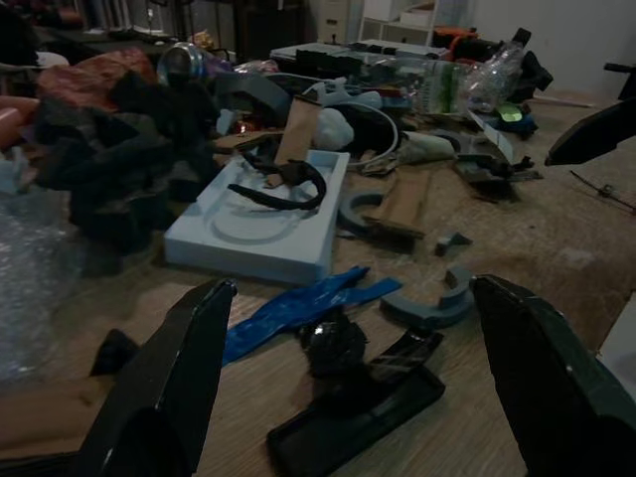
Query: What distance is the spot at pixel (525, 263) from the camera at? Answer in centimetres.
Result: Roughly 29.0 centimetres.
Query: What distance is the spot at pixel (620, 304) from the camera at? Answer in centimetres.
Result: Roughly 25.9 centimetres.
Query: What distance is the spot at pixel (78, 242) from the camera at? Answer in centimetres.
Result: Roughly 26.3 centimetres.
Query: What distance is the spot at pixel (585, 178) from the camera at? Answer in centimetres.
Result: Roughly 42.7 centimetres.
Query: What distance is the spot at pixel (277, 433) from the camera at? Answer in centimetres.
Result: Roughly 16.3 centimetres.
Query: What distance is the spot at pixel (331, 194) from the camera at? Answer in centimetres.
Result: Roughly 32.2 centimetres.
